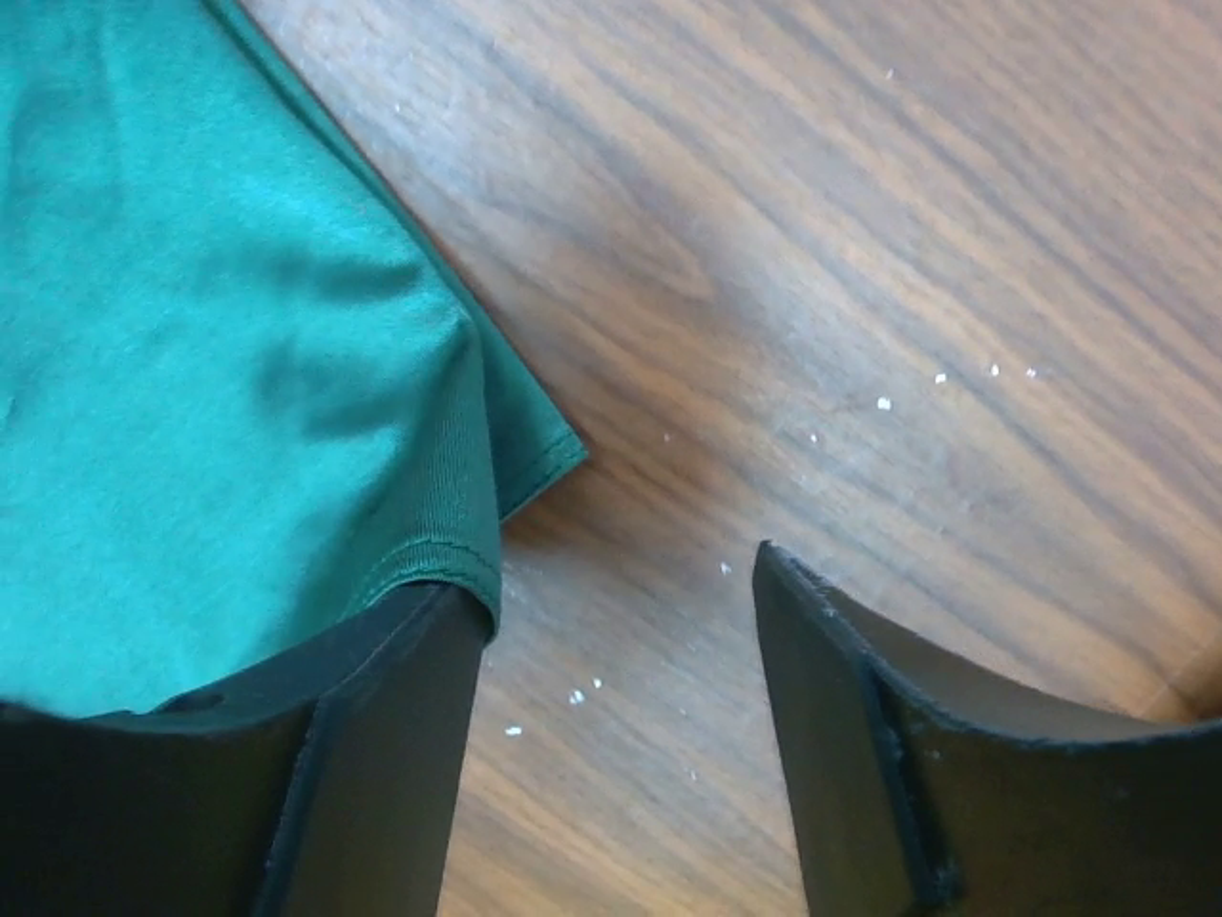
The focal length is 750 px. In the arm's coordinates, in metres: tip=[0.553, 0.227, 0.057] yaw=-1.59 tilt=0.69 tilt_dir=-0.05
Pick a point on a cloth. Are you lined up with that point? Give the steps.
Cloth: at (270, 421)
Spot straight below the gripper: (617, 516)
Gap right in the picture ≈ -0.082 m
Gap up in the picture ≈ 0.024 m
Picture right, in the arm's axes = (cos(yaw), sin(yaw)) = (cos(-1.59), sin(-1.59)) = (-0.019, -1.000)
Picture up, in the arm's axes = (-sin(yaw), cos(yaw)) = (1.000, -0.019)
Move = gap right × picture right + gap up × picture up = -0.082 × (-0.019, -1.000) + 0.024 × (1.000, -0.019) = (0.026, 0.082) m
Goal = tip + move = (0.553, 0.227) + (0.026, 0.082) = (0.579, 0.309) m
Distance to move = √(0.026² + 0.082²) = 0.086 m
Lined up (within 0.02 m)? 0.086 ≥ 0.02, so no
